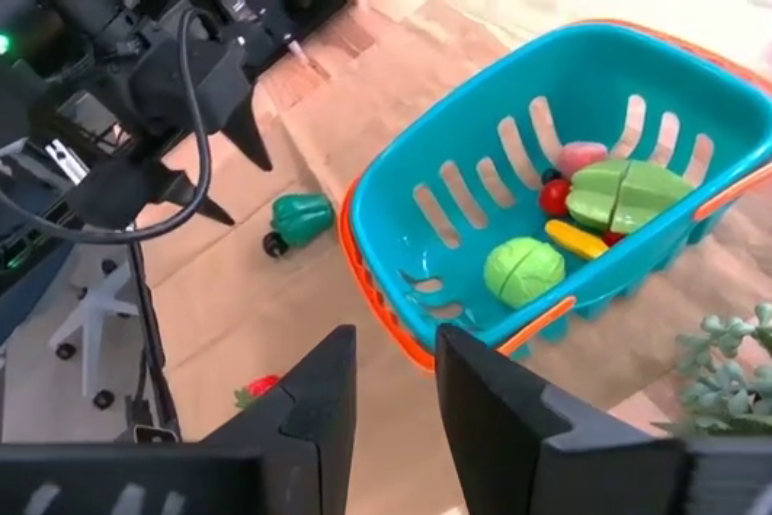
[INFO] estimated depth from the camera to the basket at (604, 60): 31.5 cm
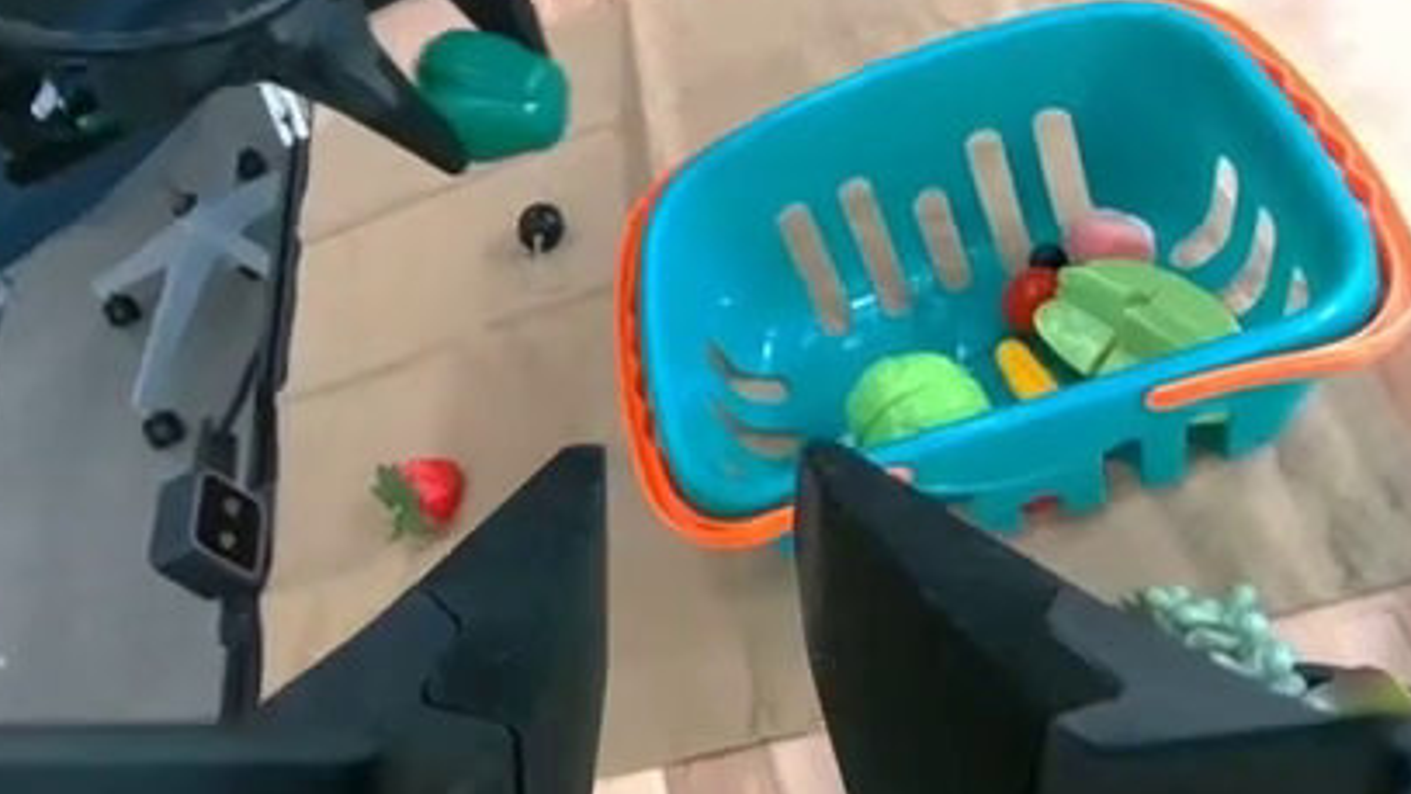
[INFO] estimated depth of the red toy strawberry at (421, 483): 50.7 cm
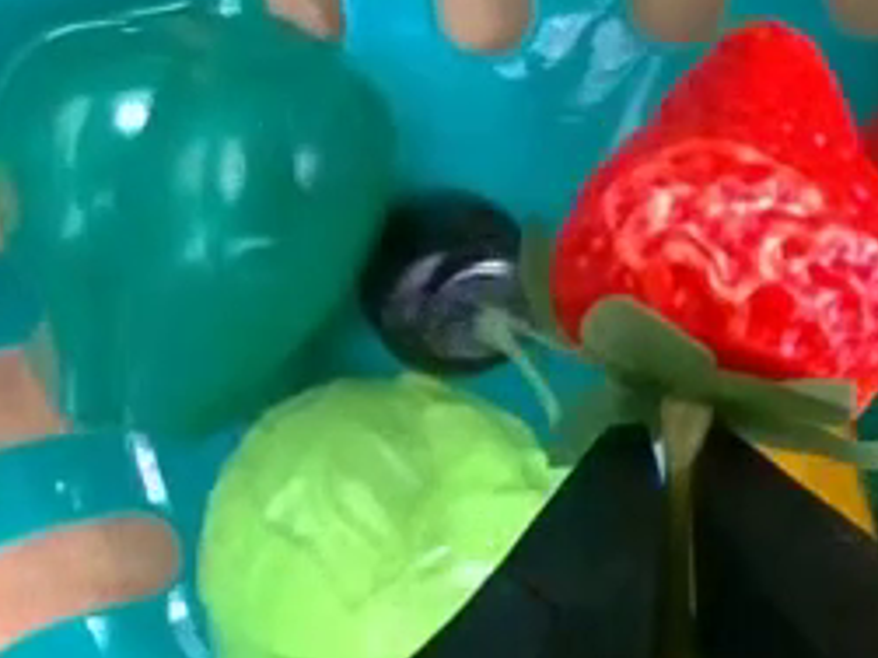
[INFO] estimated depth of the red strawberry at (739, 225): 10.3 cm
